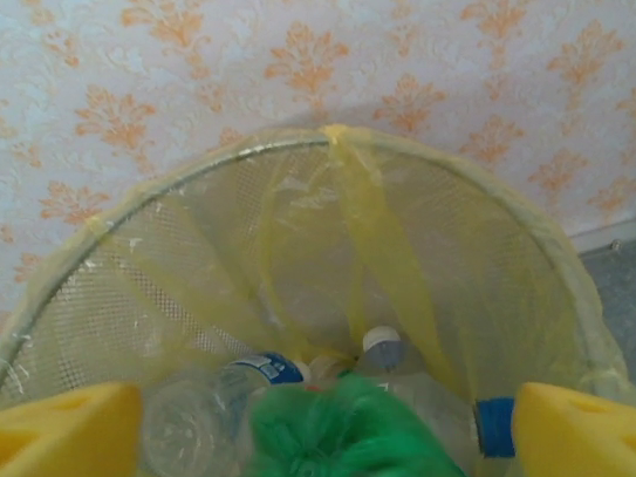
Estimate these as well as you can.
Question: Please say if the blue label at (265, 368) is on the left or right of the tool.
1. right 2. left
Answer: 2. left

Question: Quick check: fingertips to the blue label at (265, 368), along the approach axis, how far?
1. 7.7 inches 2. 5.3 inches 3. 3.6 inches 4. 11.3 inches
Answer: 1. 7.7 inches

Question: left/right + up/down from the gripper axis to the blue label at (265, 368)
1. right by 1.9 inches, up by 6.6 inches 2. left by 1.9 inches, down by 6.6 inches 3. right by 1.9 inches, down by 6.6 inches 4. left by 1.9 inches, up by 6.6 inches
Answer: 2. left by 1.9 inches, down by 6.6 inches

